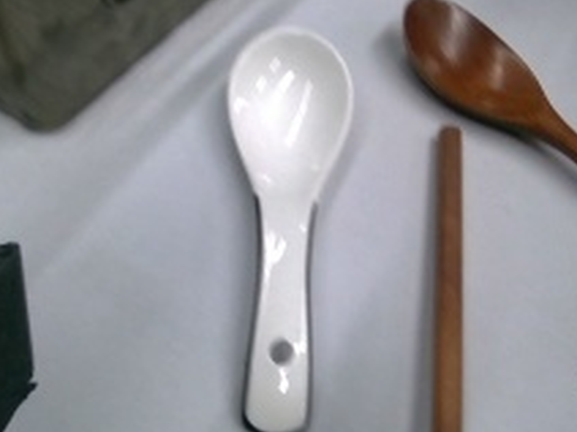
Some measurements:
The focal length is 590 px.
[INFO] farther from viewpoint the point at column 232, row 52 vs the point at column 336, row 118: the point at column 232, row 52
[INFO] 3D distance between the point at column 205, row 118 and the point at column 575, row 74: 6.1 inches
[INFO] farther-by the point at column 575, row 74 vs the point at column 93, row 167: 2.4 inches
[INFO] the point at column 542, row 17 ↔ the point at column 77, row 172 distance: 8.5 inches
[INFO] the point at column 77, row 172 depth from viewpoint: 7.5 inches
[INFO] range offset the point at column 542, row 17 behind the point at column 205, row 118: 2.5 inches
